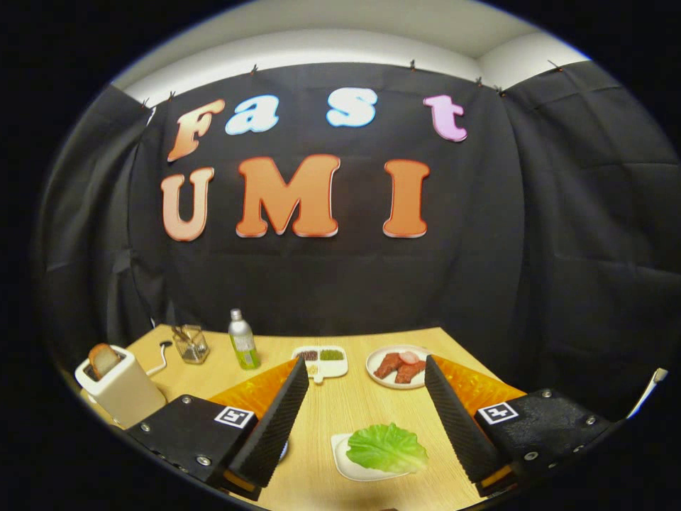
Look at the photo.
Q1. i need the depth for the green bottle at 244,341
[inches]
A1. 19.6 inches

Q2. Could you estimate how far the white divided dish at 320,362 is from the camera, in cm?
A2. 54.6 centimetres

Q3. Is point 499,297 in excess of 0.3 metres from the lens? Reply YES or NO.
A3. YES

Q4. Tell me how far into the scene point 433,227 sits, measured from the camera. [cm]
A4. 75.5 centimetres

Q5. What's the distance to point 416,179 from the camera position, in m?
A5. 0.739 metres

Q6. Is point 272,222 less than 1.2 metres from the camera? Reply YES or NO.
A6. YES

